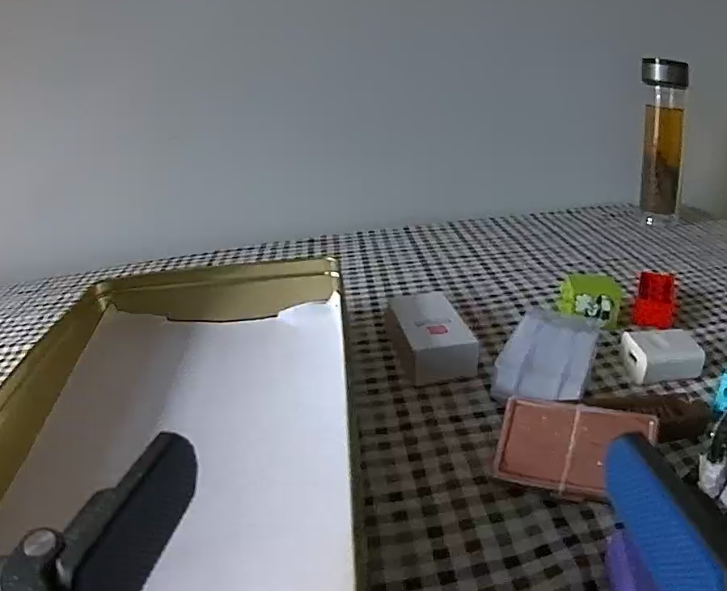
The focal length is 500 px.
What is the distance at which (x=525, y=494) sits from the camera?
0.207 metres

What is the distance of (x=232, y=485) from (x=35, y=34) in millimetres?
571

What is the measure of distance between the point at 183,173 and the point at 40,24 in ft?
0.916

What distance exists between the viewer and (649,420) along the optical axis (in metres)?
0.193

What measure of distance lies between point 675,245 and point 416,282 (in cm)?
31.8

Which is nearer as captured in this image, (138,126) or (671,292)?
(671,292)

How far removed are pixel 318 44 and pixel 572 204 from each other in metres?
0.393

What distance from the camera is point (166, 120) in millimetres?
513

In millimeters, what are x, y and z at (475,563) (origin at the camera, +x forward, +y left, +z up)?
(176, -44, -109)

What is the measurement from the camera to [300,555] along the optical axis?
0.594 feet

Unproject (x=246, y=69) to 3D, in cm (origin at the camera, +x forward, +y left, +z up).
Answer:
(50.5, 13.5, 25.4)

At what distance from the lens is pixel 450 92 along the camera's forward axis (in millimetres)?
547

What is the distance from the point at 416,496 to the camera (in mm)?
214

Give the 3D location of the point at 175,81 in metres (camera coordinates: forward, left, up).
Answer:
(0.497, 0.218, 0.242)

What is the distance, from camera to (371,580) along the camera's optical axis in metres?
0.173

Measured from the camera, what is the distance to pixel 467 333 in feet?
0.978

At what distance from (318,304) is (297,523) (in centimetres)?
19.9

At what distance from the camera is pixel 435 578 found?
0.563 feet

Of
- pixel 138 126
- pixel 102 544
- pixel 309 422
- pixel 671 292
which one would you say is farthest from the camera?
pixel 138 126

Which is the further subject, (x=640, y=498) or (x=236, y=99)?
(x=236, y=99)

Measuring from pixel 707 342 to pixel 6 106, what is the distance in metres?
0.773

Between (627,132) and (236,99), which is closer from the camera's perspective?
(236,99)

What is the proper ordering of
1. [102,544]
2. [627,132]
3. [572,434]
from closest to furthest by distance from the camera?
[102,544], [572,434], [627,132]
